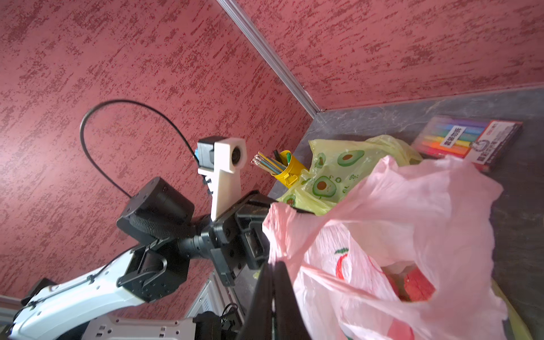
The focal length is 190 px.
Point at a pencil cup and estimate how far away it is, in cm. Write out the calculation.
Location: (288, 177)
Opposite edges: (276, 179), (296, 159)
Apparent size = sqrt((296 - 276)**2 + (179 - 159)**2) = 28 px
Physical size ~ 8.5 cm
Distance from the camera = focal length * physical size / apparent size = 190 * 8.5 / 28 = 57.7 cm
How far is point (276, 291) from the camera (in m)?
0.075
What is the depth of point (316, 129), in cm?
78.0
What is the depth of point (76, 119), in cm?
51.2
